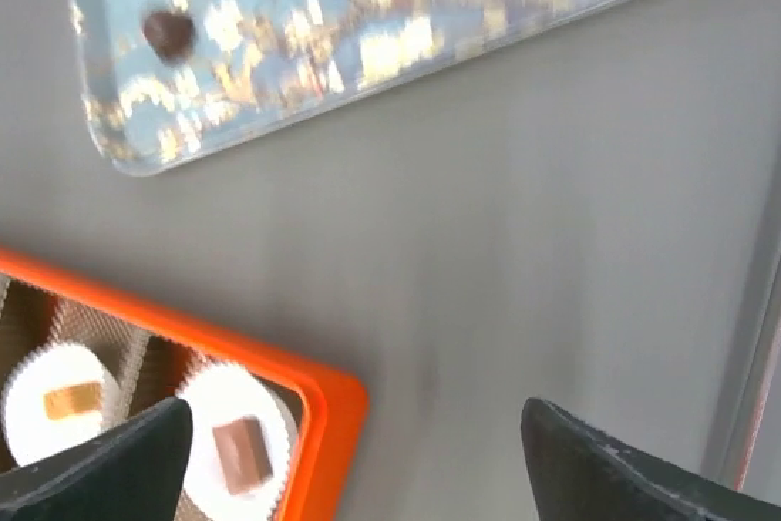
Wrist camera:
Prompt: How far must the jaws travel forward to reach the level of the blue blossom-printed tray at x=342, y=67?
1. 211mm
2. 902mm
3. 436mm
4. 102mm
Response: 1

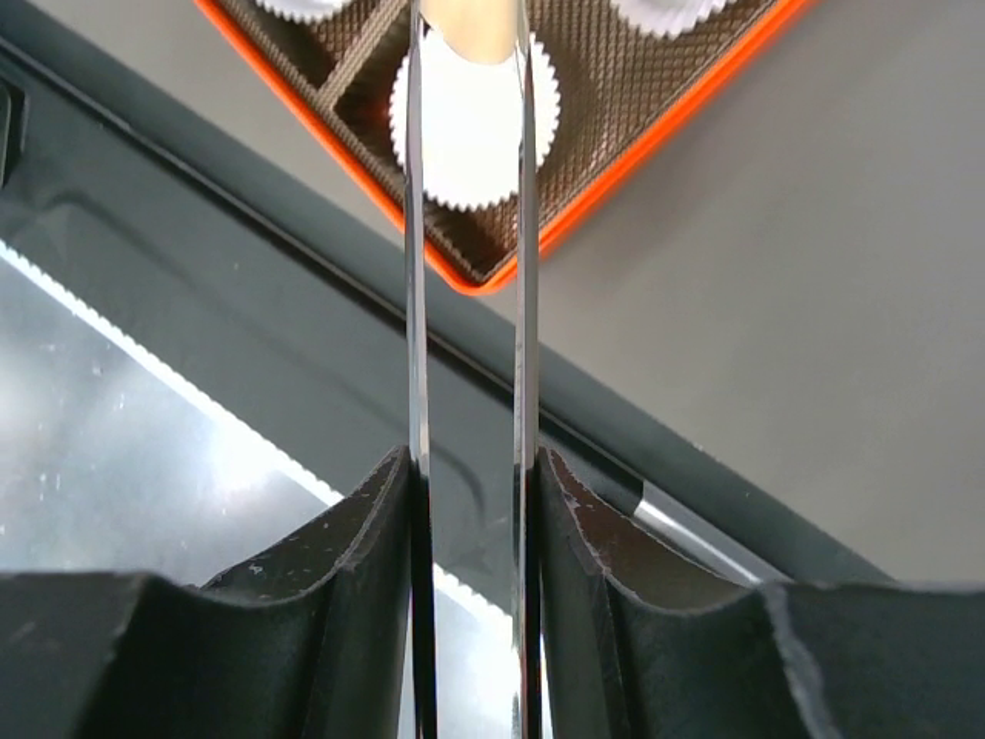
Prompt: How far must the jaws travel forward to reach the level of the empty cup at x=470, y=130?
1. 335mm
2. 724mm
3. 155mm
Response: 3

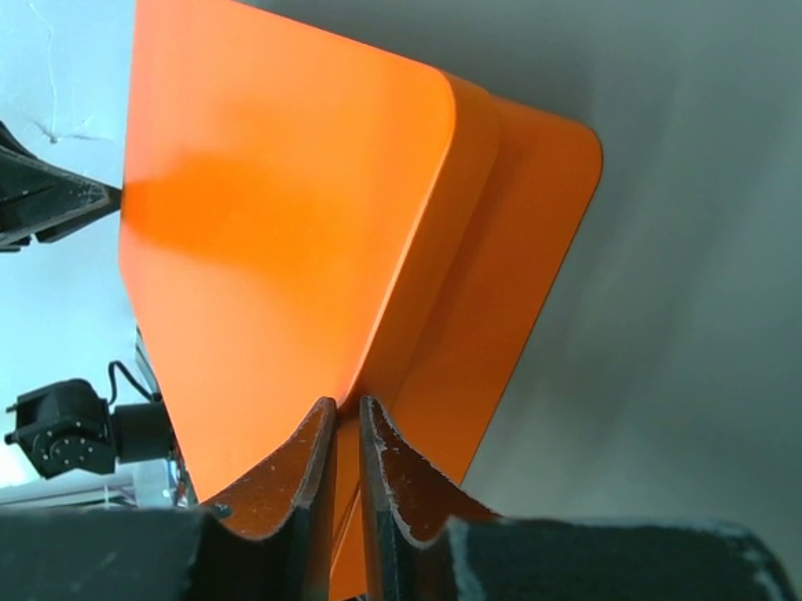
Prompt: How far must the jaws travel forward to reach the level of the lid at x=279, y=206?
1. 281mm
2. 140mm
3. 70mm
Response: 3

